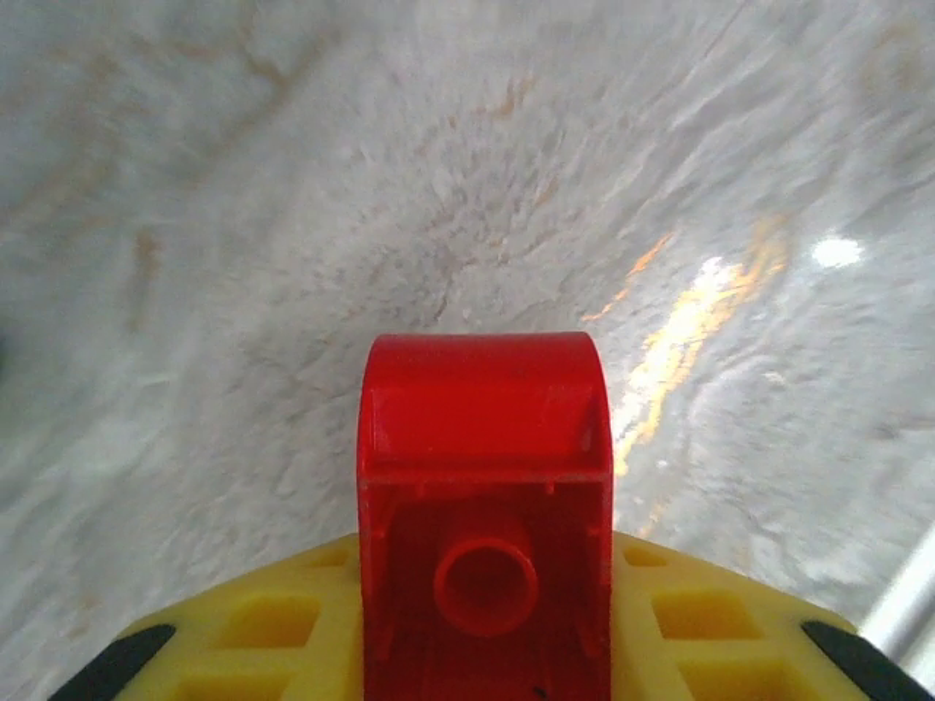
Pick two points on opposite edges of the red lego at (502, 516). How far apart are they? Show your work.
Actual span ≈ 3.1 cm
Edge pixels: (360, 516), (611, 516)
Apparent span = 611 − 360 = 251 px
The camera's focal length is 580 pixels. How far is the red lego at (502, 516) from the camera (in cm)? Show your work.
Depth = focal length × actual span / apparent span = 580 × 3.1 / 251 = 7.2 cm
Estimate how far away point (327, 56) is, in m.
0.123
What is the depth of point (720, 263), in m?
0.134
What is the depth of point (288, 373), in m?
0.130
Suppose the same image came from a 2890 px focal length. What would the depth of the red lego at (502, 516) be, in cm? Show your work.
Depth = focal length × actual span / apparent span = 2890 × 3.1 / 251 = 35.7 cm
